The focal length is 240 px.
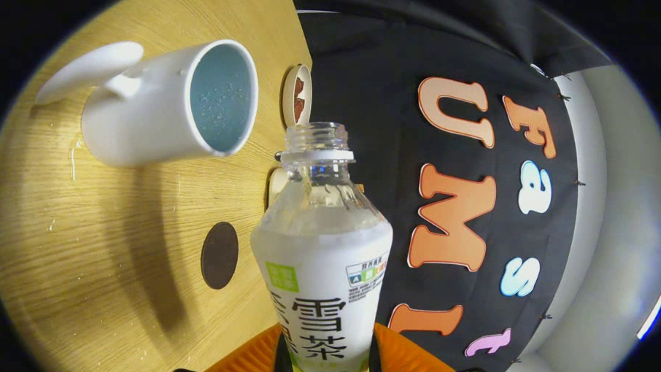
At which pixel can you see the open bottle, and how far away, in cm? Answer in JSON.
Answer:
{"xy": [323, 274], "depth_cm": 7.4}

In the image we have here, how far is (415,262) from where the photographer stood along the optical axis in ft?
2.291

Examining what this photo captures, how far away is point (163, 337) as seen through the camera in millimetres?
155

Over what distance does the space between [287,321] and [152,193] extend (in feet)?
0.647

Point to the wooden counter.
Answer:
(98, 258)

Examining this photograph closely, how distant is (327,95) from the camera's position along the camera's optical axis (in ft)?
2.630

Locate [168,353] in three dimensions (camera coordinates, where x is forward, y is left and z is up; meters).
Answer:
(0.150, 0.183, -0.197)

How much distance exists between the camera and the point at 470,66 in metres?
0.827

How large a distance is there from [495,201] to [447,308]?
48.8 centimetres

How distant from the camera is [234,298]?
349 mm

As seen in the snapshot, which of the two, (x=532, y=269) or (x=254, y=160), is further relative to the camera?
(x=532, y=269)

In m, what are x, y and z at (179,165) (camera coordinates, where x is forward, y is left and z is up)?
(0.235, 0.171, 0.034)

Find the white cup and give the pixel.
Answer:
(172,106)

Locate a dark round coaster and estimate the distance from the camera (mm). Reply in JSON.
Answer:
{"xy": [219, 254], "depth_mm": 316}

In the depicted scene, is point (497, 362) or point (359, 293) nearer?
point (359, 293)

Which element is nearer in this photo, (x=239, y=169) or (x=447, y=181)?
(x=239, y=169)

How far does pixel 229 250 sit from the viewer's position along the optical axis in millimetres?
351

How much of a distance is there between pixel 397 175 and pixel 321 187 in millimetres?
687

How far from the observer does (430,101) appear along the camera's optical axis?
79.0cm

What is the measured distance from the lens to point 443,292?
0.690 metres

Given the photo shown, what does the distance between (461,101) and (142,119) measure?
0.988 metres
